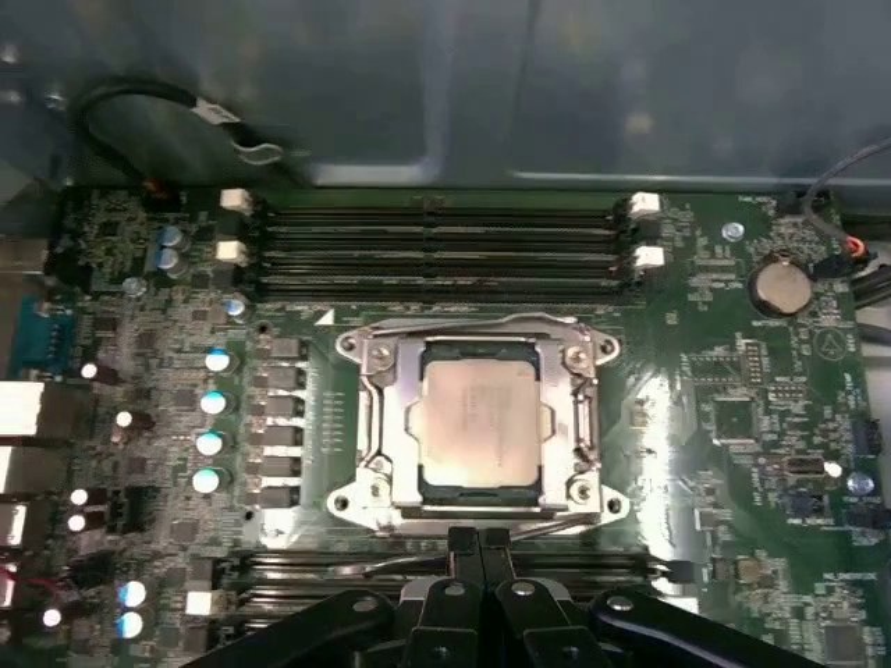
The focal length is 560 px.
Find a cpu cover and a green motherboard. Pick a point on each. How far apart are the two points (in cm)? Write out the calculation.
Cpu cover: at (386, 404), depth ~ 19.2 cm
Green motherboard: at (724, 419), depth ~ 19.7 cm
Difference in the image plane ~ 12.1 cm
Depth difference = 19.7 - 19.2 = 0.5 cm
Straight-line distance = sqrt(difference in the image plane**2 + depth difference**2) = sqrt(12.1**2 + 0.5**2) = 12.1 cm
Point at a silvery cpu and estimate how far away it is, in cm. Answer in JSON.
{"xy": [476, 412], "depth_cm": 18.9}
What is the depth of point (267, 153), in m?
0.195
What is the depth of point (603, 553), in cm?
18.5
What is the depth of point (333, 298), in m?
0.203
